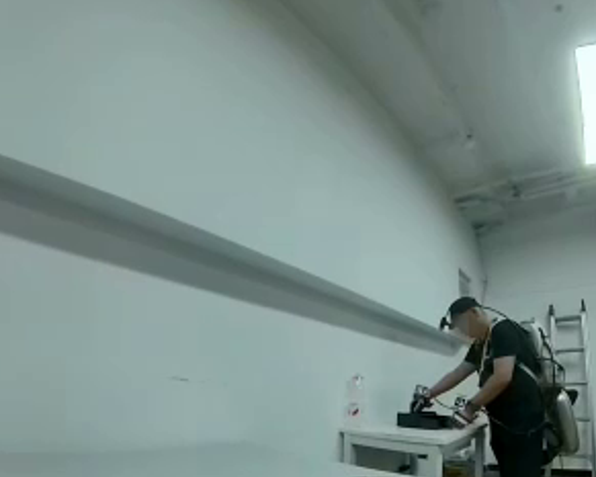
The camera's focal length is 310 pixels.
quick q: pixel (144, 95) under 200 centimetres from the cam? Reply YES or NO. Answer: YES
What's the distance to pixel (341, 469) from the camera position? Roughly is fine. Answer: 68 centimetres
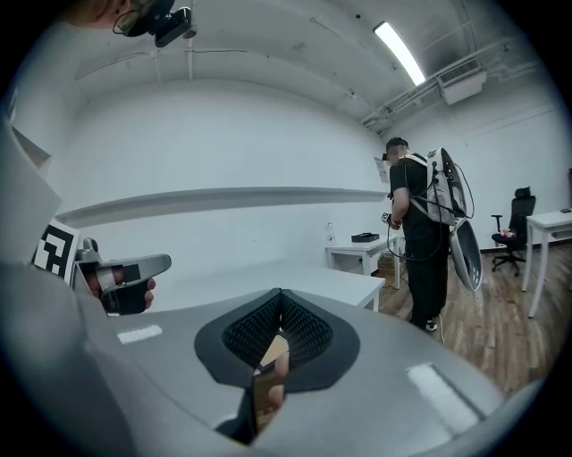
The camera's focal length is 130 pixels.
quick q: pixel (302, 150) under 300 centimetres from the cam? Reply YES or NO. Answer: YES
What's the distance to pixel (273, 112) from the camera position? Roughly is fine. Answer: 135 centimetres
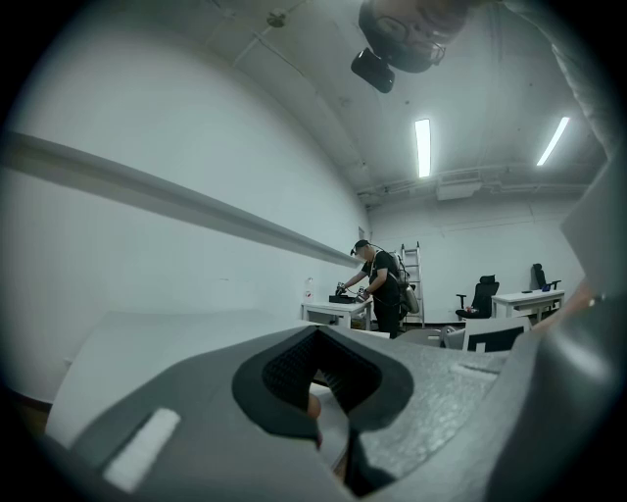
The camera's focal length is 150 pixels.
quick q: pixel (379, 121) under 100 centimetres from the cam? Reply YES or NO. Answer: NO
What's the distance to pixel (219, 128) from the camera position? Roughly is fine. Answer: 80 centimetres
